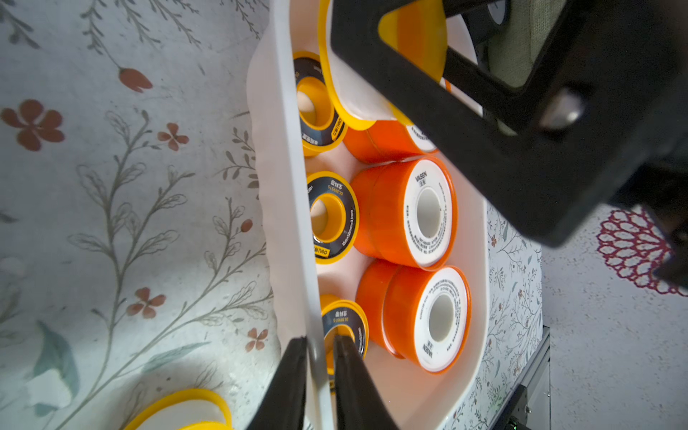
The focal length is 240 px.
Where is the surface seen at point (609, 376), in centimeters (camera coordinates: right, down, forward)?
(61.7, 33.4, 52.5)

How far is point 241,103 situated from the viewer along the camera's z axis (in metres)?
0.133

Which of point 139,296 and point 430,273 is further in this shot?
point 430,273

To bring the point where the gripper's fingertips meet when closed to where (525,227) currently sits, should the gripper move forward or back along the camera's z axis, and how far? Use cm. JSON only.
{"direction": "back", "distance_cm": 4.2}

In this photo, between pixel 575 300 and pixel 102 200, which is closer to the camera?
pixel 102 200

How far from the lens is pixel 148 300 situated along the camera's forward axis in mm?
110

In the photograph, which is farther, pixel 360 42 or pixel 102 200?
pixel 102 200

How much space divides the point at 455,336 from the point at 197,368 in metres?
0.169

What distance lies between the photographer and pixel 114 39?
0.332 feet

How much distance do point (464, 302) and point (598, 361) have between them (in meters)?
0.657

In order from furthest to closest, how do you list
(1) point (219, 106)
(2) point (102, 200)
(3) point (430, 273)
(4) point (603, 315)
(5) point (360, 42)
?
(4) point (603, 315) > (3) point (430, 273) > (1) point (219, 106) > (2) point (102, 200) > (5) point (360, 42)

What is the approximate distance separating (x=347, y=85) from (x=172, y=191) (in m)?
0.092

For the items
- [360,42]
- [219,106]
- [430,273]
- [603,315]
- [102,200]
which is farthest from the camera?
[603,315]

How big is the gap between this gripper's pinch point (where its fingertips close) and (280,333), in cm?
5.9

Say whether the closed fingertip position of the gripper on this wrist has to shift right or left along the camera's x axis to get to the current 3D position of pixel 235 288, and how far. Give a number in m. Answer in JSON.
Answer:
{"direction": "left", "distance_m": 0.051}

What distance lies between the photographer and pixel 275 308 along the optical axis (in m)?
0.144

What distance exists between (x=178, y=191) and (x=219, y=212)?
21 millimetres

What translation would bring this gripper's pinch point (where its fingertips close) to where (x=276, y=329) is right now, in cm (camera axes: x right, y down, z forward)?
(-3.2, 1.6, 5.3)

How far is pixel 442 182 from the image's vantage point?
0.533ft

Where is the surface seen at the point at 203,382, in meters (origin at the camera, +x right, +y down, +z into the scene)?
(-0.063, 0.082, 0.123)

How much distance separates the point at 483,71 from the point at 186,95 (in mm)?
132

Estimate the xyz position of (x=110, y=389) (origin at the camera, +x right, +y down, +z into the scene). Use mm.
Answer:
(-92, 71, 103)

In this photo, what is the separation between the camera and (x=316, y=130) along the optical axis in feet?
0.453

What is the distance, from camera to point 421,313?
15.1cm

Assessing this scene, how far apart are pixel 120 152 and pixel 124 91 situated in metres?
0.025

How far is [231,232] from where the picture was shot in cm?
13.0

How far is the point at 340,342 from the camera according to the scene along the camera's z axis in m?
0.088
